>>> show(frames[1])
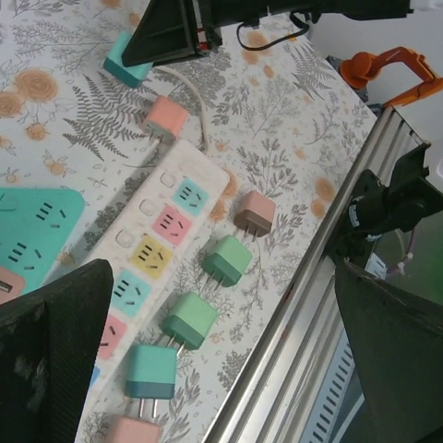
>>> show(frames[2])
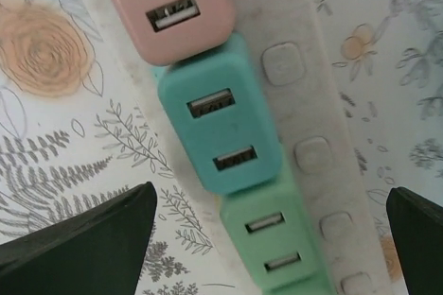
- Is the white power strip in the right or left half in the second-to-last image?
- left
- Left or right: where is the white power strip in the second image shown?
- right
